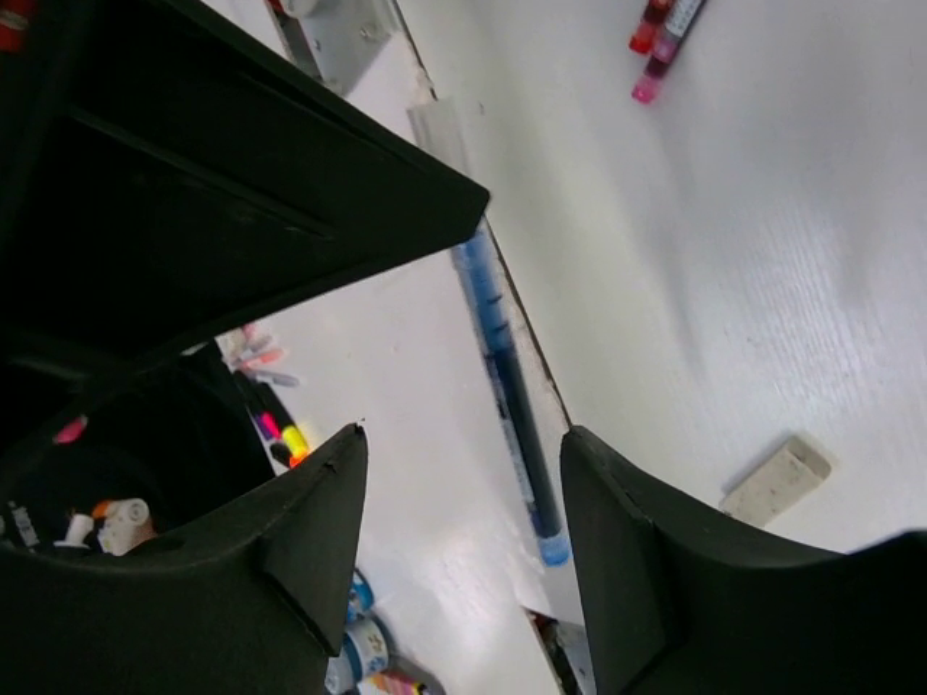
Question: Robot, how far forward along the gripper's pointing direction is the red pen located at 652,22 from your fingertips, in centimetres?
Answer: 16.8 cm

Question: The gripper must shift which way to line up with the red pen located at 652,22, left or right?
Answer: right

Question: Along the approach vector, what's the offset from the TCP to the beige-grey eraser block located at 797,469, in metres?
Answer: 0.040 m

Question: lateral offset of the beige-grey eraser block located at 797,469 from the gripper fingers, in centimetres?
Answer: right by 14.3 cm

